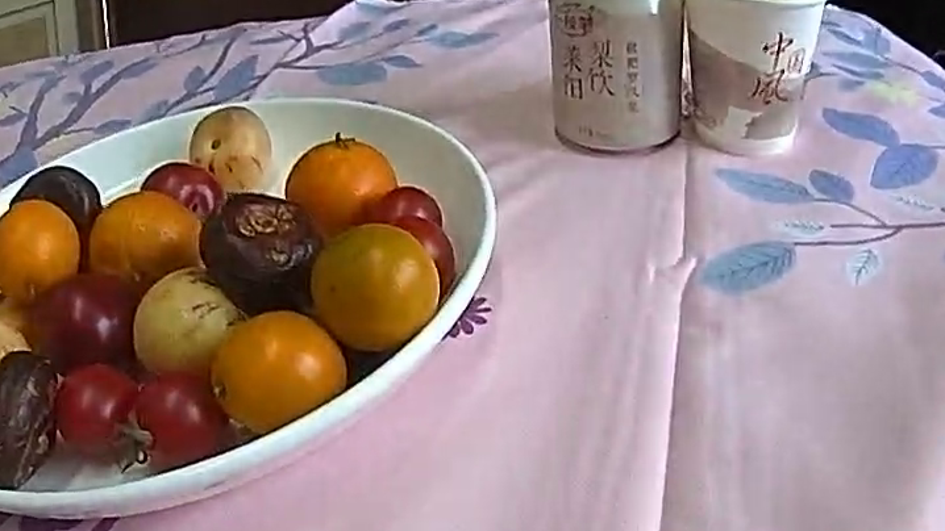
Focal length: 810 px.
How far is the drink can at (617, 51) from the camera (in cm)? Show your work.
True size: about 6.1 cm
Edge pixels: (550, 51), (681, 51)
Apparent size = 681 - 550 = 131 px
Distance from the camera = focal length * true size / apparent size = 810 * 6.1 / 131 = 37.7 cm
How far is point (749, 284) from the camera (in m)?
0.290
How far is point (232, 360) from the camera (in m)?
0.217
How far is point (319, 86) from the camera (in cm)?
45.9
